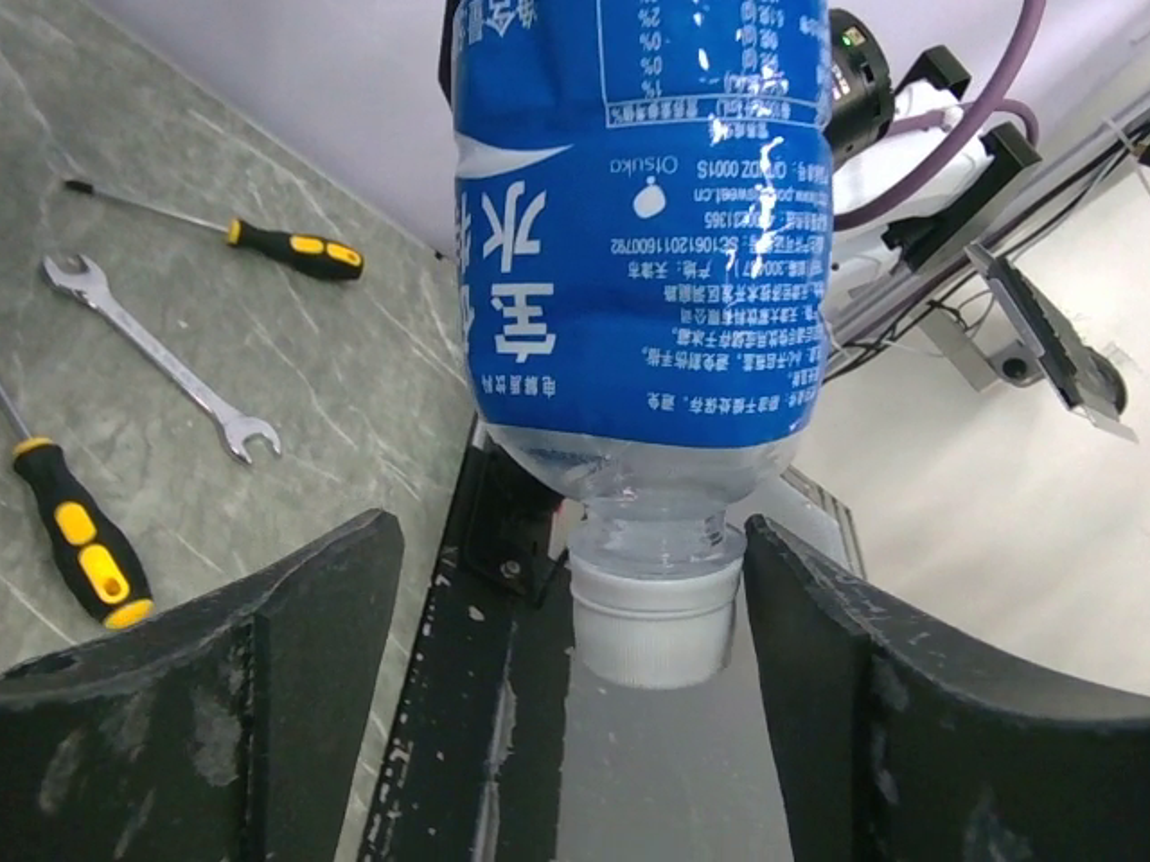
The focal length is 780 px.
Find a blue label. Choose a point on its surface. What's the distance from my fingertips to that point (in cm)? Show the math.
Where the fingertips would meet: at (568, 527), depth ≈ 14.9 cm
Blue label: at (642, 106), depth ≈ 9.7 cm
Forward = object depth − fingertip depth = 9.7 − 14.9 = -5.2 cm
Right of the fingertips ≈ 1.1 cm
Down from the fingertips ≈ -5.9 cm
Distance = √(forward² + right² + down²) = √((-5.2)² + 1.1² + (-5.9)²) = 7.9 cm
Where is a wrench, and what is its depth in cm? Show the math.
Location: (76, 277)
Opposite edges: (56, 257), (249, 439)
Span in the image = √((249 − 56)² + (439 − 257)²) = 265 px
Physical span ≈ 15.7 cm
Distance from the camera = focal length × physical span / span in the image = 780 × 15.7 / 265 = 46.2 cm
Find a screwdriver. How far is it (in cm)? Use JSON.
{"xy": [313, 255], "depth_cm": 58.6}
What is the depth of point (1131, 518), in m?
1.338
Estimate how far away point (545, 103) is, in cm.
10.1
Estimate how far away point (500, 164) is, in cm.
10.7
